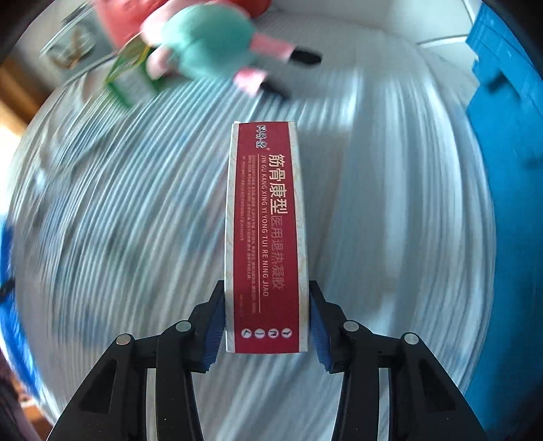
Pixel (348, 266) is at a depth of 12.4cm.
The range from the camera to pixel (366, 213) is 13.1cm.
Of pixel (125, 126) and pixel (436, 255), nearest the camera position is pixel (436, 255).
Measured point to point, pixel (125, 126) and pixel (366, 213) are 24.5cm apart.
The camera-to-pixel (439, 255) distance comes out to 12.0cm.
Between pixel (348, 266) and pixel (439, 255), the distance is 8.1cm.
